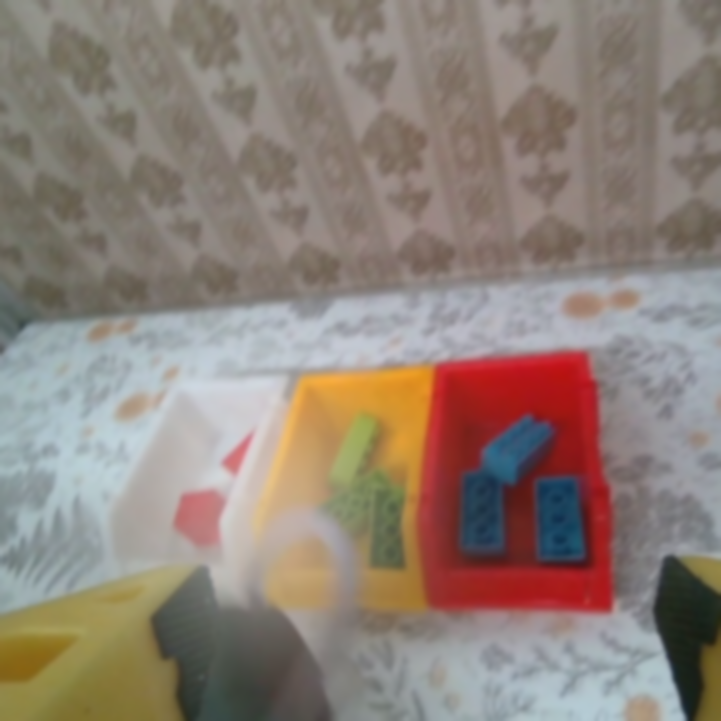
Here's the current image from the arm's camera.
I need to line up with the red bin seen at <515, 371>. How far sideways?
Right 6.9 cm
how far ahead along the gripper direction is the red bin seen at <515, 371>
34.6 cm
